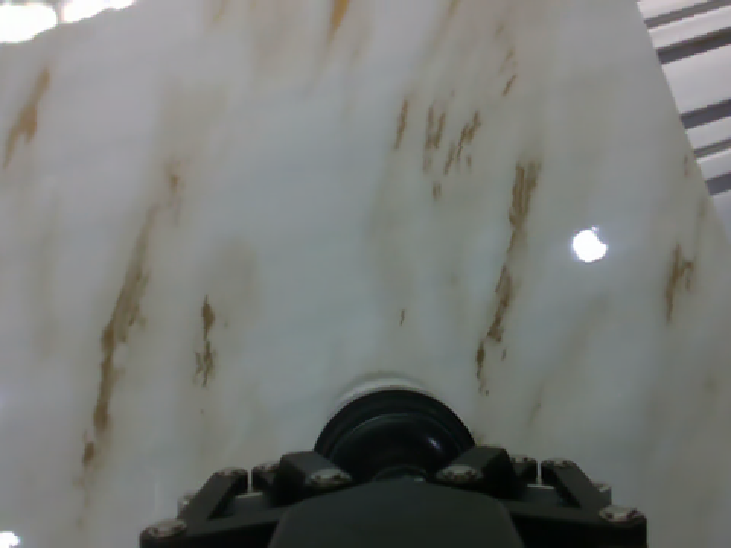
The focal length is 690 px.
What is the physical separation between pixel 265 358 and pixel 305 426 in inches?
1.61

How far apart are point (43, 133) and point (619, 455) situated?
1.134 feet

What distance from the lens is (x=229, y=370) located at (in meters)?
0.361

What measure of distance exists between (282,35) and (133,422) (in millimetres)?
217

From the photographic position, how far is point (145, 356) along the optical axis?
36.1cm

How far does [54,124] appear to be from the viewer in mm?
369

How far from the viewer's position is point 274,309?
363 millimetres

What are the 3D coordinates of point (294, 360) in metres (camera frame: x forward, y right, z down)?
(0.361, -0.037, 0.045)

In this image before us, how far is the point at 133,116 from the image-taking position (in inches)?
14.56

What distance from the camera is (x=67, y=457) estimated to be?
14.06 inches

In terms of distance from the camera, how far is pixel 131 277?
0.364 metres

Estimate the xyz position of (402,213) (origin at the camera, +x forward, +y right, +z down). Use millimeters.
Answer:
(368, 20, -32)

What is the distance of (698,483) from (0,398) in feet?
1.189

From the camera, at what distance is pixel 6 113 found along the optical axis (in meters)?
0.369

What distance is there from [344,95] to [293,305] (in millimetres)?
116

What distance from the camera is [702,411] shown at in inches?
14.24

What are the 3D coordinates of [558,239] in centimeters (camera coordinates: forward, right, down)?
(36.8, 10.5, -1.9)

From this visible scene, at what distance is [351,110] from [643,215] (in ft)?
0.556
